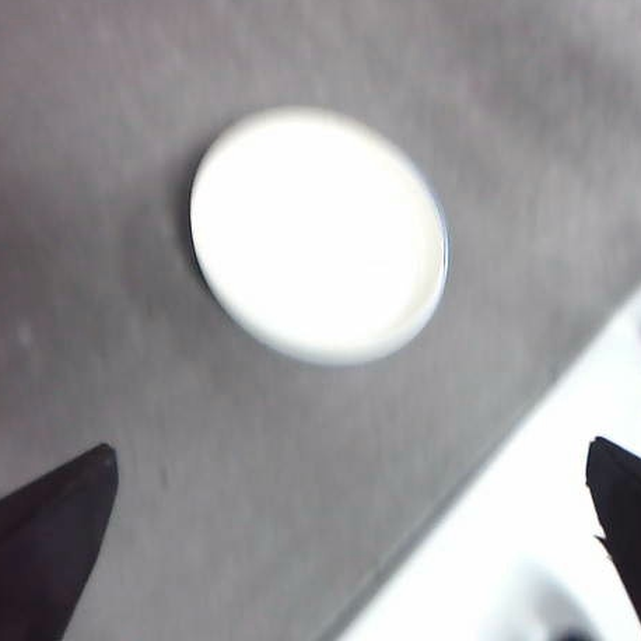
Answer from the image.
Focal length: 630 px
The white plate @ 321,231 measures 8in across.
